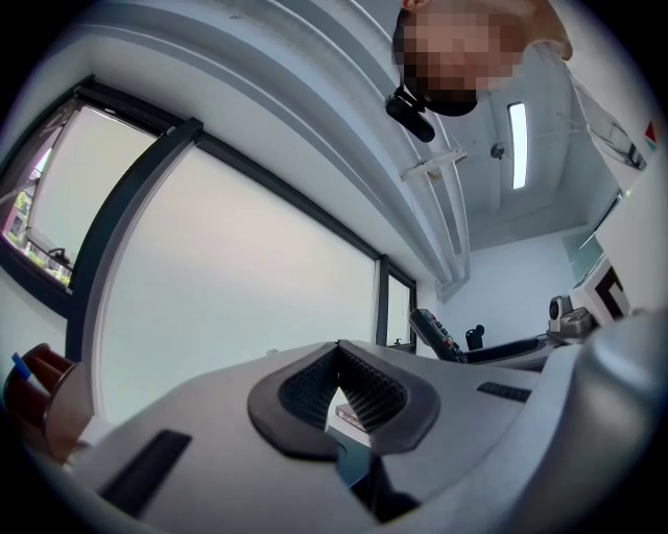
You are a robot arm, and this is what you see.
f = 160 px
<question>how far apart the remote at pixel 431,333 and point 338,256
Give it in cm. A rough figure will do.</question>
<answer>101 cm.</answer>
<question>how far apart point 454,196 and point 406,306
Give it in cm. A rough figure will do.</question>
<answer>135 cm.</answer>
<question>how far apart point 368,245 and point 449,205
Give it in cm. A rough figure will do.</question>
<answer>232 cm.</answer>
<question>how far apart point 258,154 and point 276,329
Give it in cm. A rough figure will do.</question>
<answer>87 cm.</answer>
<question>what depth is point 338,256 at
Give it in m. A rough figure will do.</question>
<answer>1.13 m.</answer>
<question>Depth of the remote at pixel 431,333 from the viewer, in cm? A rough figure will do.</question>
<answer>13 cm.</answer>
